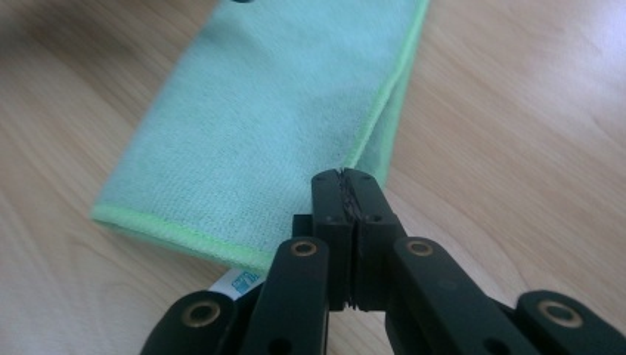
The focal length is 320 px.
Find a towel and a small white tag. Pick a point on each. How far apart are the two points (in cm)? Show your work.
Towel: pixel (275, 110), depth ≈ 17.5 cm
Small white tag: pixel (235, 284), depth ≈ 13.3 cm
Gap across the image ≈ 8.2 cm
Depth gap = 17.5 - 13.3 = 4.2 cm
Total distance = sqrt(gap across the image^2 + depth gap^2) = sqrt(8.2^2 + 4.2^2) = 9.2 cm
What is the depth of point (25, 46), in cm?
19.9
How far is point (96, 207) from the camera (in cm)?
14.3
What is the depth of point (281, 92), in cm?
17.9
